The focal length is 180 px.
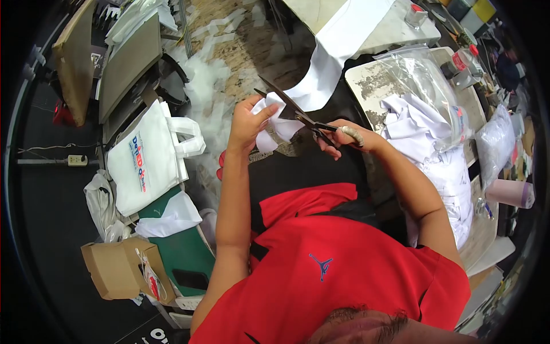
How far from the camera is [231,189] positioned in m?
0.365

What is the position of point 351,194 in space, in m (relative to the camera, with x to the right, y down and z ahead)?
(0.211, 0.072, 0.459)

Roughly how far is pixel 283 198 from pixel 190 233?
1.066ft

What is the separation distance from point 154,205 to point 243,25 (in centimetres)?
167.2

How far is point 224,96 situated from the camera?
4.303 ft

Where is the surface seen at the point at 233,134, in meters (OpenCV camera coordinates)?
(-0.083, -0.065, 0.338)

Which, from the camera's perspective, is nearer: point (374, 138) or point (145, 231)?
point (374, 138)

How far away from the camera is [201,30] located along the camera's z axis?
1363 mm

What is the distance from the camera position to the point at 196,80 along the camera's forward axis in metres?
1.357

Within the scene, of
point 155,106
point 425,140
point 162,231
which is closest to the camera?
point 425,140

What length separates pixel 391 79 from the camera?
36.1cm

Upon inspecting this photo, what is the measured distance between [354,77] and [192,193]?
1465 millimetres

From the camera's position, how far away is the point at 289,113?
0.335 m

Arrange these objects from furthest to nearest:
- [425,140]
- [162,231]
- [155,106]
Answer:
1. [162,231]
2. [155,106]
3. [425,140]

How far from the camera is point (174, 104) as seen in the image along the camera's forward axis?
1144mm

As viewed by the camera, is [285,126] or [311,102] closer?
[285,126]

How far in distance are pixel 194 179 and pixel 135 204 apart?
0.835 m

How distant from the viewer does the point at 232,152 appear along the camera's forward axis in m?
0.349

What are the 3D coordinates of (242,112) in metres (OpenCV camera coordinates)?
(-0.064, -0.106, 0.327)

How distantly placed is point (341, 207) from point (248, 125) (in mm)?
315

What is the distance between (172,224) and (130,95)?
0.660 m

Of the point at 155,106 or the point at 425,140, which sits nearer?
the point at 425,140

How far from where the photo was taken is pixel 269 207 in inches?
20.21
